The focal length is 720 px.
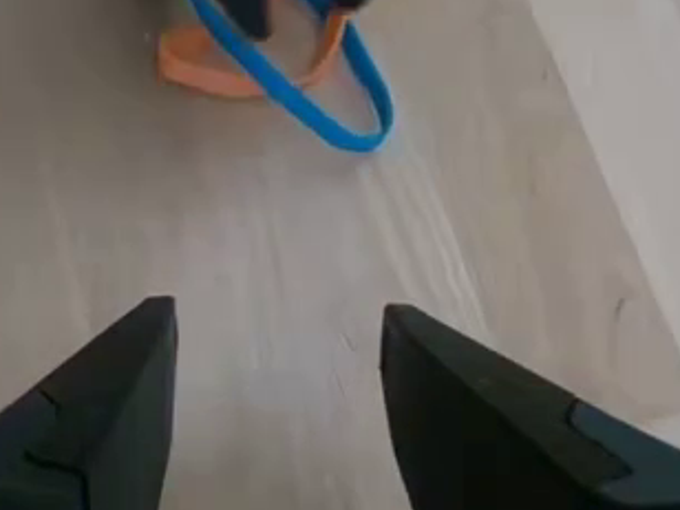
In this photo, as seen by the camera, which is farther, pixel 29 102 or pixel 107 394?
pixel 29 102

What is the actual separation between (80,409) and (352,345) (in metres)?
0.110

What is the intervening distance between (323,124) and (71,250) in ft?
0.229

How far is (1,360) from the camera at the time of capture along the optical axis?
149 mm

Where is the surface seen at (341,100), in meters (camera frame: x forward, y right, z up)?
(0.190, 0.000, 0.041)

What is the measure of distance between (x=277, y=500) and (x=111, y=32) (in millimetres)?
121

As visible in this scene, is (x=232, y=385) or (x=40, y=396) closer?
(x=40, y=396)

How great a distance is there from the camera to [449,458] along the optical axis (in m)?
0.087

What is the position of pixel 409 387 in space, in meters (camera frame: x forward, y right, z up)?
(0.097, 0.008, -0.017)

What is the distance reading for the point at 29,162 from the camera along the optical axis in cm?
16.1

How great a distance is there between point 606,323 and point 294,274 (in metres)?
0.081

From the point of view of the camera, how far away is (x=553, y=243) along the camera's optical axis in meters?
0.196

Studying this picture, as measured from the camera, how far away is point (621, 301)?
197mm

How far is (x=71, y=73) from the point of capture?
0.170 m

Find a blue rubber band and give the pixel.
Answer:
(305, 102)

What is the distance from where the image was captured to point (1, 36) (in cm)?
16.7

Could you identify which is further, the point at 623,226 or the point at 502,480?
the point at 623,226

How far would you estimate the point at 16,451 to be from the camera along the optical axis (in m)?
0.058
